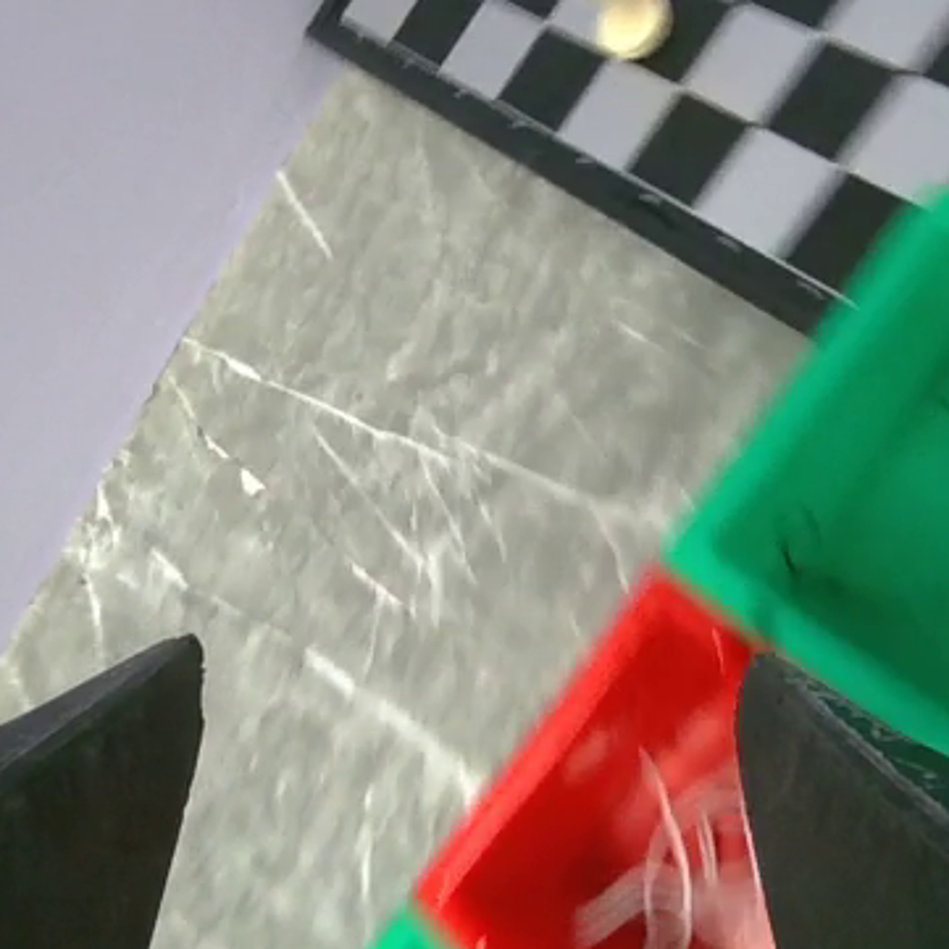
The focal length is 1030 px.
Query: If you faced the camera, which of your ears, left or right, would be farther from the chessboard seen at 860,61?
Result: right
Query: Moving the chessboard seen at 860,61 away from the photo's centre by pulling: which side is the puller on, right or left?
Result: right
